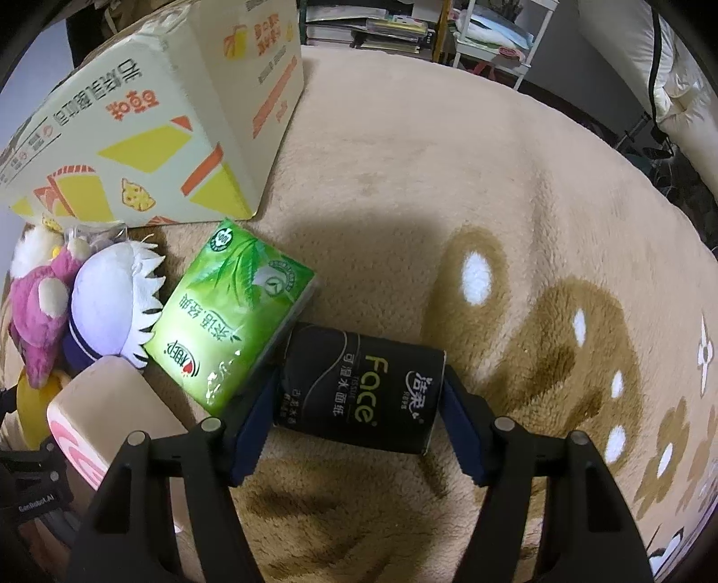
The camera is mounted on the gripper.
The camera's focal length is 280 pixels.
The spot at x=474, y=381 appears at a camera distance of 12.1 centimetres.
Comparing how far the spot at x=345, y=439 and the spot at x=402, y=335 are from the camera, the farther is the spot at x=402, y=335.
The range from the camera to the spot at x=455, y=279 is 13.4 centimetres.
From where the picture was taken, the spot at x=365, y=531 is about 10.3 centimetres away.
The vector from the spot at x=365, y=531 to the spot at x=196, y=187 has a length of 18.5 centimetres.
